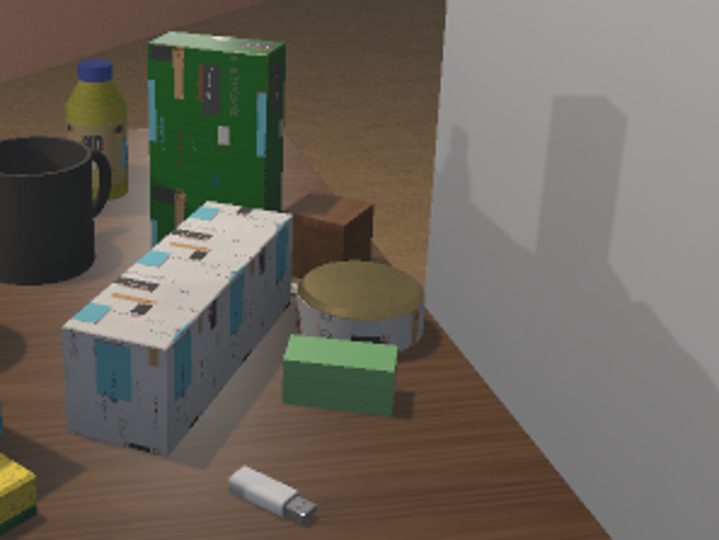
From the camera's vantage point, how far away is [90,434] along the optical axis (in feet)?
2.16

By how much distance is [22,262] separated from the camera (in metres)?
0.82

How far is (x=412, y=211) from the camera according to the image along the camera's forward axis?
2924mm

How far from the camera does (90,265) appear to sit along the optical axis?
2.846ft

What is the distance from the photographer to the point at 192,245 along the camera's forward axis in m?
0.74

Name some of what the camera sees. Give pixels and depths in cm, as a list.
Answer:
- cube (330, 231): 84.5 cm

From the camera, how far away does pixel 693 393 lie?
883mm

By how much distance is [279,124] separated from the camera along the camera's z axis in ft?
2.77
